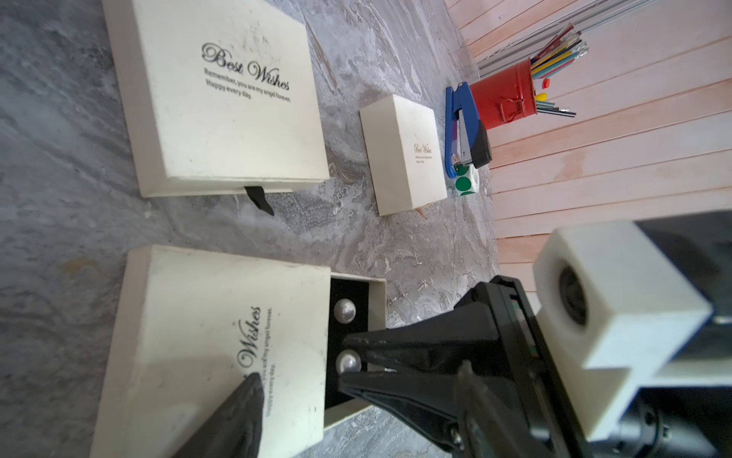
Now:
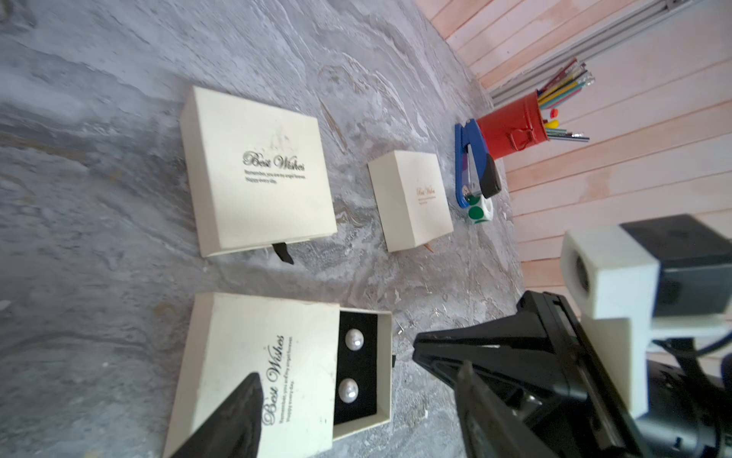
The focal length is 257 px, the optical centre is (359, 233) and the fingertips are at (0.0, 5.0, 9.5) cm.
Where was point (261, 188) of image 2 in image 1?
[229, 101]
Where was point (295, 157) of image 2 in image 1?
[277, 70]
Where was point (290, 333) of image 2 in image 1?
[269, 304]
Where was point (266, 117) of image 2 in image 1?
[236, 3]
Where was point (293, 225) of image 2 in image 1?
[273, 161]
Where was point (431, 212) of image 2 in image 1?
[428, 173]
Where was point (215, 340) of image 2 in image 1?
[159, 310]
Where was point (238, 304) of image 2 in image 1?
[193, 263]
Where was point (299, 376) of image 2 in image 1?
[281, 358]
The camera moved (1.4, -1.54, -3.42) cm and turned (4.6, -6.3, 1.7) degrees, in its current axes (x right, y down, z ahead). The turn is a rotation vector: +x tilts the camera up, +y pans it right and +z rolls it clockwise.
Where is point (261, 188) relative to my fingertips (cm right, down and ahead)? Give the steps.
Same point in image 1: (229, 101)
Lens distortion: small
Corrected for the turn = (229, 101) rotated by (-4.6, 6.3, -1.7) degrees = (263, 135)
Parallax in y = 135 - 188 = -53 px
Pixels from centre = 135 - 233 = -98 px
Depth = (focal length × move down - pixels from centre × move ahead) / parallax = (257 × (-1.54) - (-98) × (-3.42)) / (-53) = (-395.78 - 335.16) / (-53) = -730.94 / (-53) = 13.8 cm
Right of the camera = (x - centre x) × depth / focal length = (261 - 359) × 13.8 / 257 = -5.3 cm
Down from the camera = (y - centre y) × depth / focal length = (188 - 233) × 13.8 / 257 = -2.4 cm
Offset = (right, down, depth) - fingertips = (-5.3, -2.4, 13.8) - (0.0, 5.0, 9.5) = (-5.3, -7.4, 4.3) cm
Is that point where the fingertips would close? no
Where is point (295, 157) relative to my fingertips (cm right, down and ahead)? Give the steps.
Same point in image 1: (277, 70)
Lens distortion: small
Corrected for the turn = (277, 70) rotated by (-4.6, 6.3, -1.7) degrees = (306, 104)
Parallax in y = 104 - 157 = -53 px
Pixels from centre = 104 - 233 = -129 px
Depth = (focal length × move down - pixels from centre × move ahead) / parallax = (257 × (-1.54) - (-129) × (-3.42)) / (-53) = (-395.78 - 441.18) / (-53) = -836.96 / (-53) = 15.8 cm
Right of the camera ≈ -3.9 cm
Down from the camera ≈ -4.4 cm
Offset = (right, down, depth) - fingertips = (-3.9, -4.4, 15.8) - (0.0, 5.0, 9.5) = (-3.9, -9.4, 6.3) cm
Is that point where the fingertips would close? no
